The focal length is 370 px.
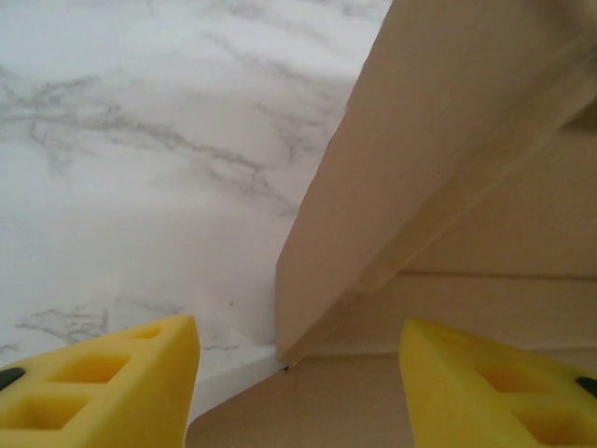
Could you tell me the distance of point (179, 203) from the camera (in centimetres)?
20.9

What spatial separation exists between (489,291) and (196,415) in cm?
17.6

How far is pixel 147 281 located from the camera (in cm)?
18.5

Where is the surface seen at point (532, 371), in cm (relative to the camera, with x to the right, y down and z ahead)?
(4.3, 2.8, 6.7)

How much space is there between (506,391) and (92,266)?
0.599ft

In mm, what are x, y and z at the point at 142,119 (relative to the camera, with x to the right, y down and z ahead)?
(-99, -65, 232)

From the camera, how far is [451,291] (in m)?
0.214

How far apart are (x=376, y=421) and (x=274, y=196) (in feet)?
0.437

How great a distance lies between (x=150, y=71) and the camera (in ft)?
0.828

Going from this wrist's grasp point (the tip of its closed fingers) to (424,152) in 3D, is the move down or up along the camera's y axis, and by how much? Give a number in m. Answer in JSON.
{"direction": "up", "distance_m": 0.043}

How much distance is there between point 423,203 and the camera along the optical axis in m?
0.067

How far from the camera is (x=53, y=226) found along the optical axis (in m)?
0.188

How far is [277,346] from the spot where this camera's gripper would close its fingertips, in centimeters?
8.4

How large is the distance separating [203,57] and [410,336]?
25.5 centimetres

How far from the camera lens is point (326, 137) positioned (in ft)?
0.844

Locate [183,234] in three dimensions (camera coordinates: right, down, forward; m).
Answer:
(-0.063, 0.007, 0.201)

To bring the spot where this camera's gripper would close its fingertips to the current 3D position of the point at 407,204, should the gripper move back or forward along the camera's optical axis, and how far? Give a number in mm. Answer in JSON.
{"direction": "back", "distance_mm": 23}

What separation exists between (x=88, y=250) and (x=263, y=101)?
0.151m

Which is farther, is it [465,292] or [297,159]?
[297,159]

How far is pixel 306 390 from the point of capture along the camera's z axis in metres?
0.176

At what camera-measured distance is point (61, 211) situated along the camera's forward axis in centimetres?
19.3

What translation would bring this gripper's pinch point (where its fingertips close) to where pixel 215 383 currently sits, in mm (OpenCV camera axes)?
(-39, 45, 74)

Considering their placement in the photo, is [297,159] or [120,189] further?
[297,159]

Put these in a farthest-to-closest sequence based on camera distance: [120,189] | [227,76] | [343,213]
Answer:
[227,76], [120,189], [343,213]

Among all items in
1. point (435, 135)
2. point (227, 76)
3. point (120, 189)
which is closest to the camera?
point (435, 135)

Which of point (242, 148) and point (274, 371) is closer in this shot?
point (274, 371)
